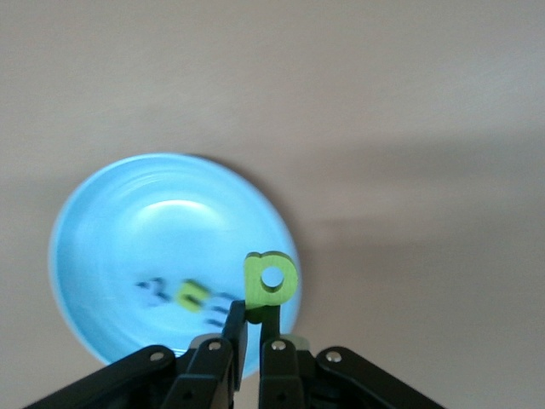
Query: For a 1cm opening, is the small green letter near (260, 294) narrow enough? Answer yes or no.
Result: no
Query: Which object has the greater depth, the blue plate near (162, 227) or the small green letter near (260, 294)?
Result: blue plate
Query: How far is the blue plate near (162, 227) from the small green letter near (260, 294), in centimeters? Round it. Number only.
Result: 15
